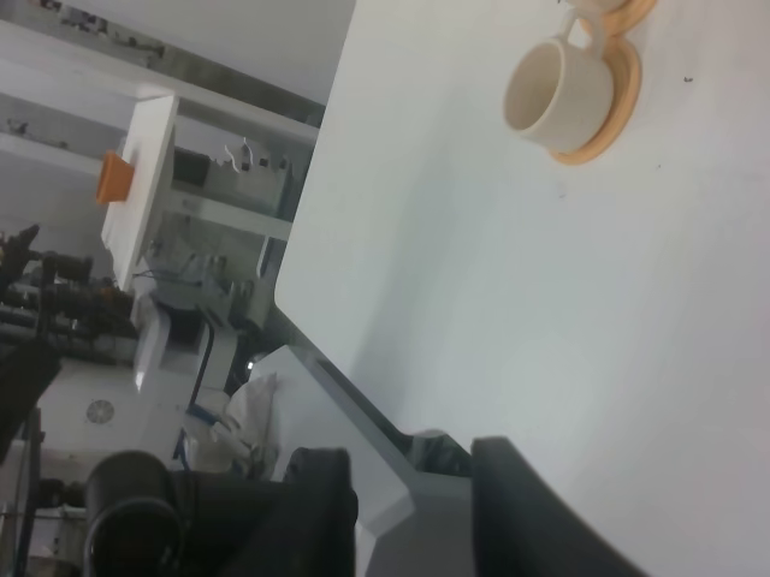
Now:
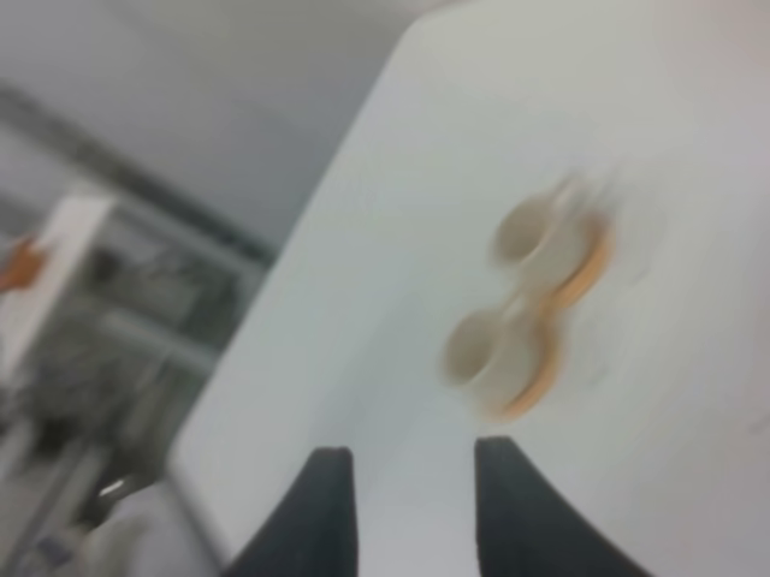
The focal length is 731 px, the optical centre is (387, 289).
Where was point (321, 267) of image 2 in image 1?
[377, 78]
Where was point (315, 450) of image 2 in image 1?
[395, 259]
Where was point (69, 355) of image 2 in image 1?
[178, 254]
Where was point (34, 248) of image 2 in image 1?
[122, 155]
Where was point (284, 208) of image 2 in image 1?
hidden
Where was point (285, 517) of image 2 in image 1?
on the gripper
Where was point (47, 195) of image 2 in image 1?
[122, 100]
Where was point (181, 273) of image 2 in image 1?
[265, 159]
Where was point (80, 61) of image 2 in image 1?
out of view
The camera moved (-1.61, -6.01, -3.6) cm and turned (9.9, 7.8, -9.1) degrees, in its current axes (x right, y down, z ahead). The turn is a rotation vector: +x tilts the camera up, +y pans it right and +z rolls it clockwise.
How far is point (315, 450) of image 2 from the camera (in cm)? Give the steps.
Match in image 1: (395, 259)
Lens distortion: small
Corrected for the turn = (395, 259) rotated by (-9.9, -7.8, 9.1) degrees = (289, 379)
Shift in y = 379 - 450 = -71 px
Pixels from centre = 379 - 289 = 90 px
Depth = (focal length * move down - pixels from centre * move ahead) / shift = (731 * (-6.01) - 90 * (-3.6)) / (-71) = (-4393.31 - (-324)) / (-71) = -4069.31 / (-71) = 57.3 cm
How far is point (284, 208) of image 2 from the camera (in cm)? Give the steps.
Match in image 1: hidden, so can't triangulate
Depth ~ 240.5 cm
